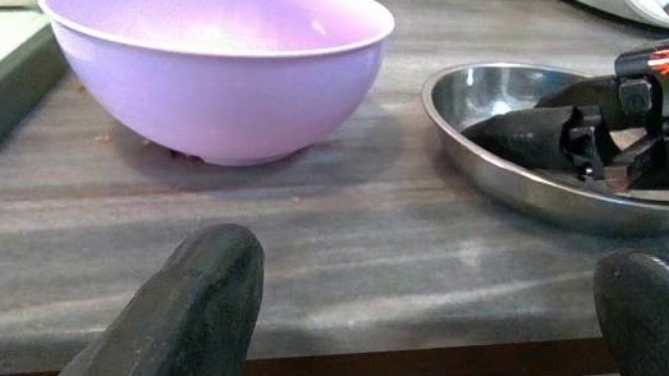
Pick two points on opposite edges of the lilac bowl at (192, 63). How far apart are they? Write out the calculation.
Real size ~ 11.9 cm
Edges: (63, 53), (374, 79)
Size in pixels = sqrt((374 - 63)**2 + (79 - 53)**2) = 312 px
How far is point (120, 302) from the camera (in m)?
0.163
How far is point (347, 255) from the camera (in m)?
0.194
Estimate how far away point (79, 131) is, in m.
0.247
